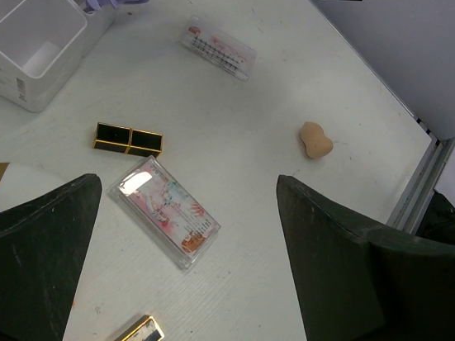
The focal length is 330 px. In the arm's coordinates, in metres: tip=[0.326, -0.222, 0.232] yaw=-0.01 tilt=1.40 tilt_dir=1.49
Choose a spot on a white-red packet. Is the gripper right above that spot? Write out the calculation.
White-red packet: at (219, 47)
Spot straight below the gripper: (109, 257)
Gap right in the picture ≈ 0.122 m
Gap up in the picture ≈ 0.319 m
Picture right, in the arm's axes = (cos(yaw), sin(yaw)) = (cos(-0.01), sin(-0.01)) = (1.000, -0.010)
Picture up, in the arm's axes = (-sin(yaw), cos(yaw)) = (0.010, 1.000)
Move = gap right · picture right + gap up · picture up = 0.122 · (1.000, -0.010) + 0.319 · (0.010, 1.000) = (0.125, 0.318) m
Goal = tip + move = (0.326, -0.222) + (0.125, 0.318) = (0.451, 0.096) m
Length of the move = √(0.125² + 0.318²) = 0.342 m
Lined up (within 0.02 m)? 0.342 ≥ 0.02, so no
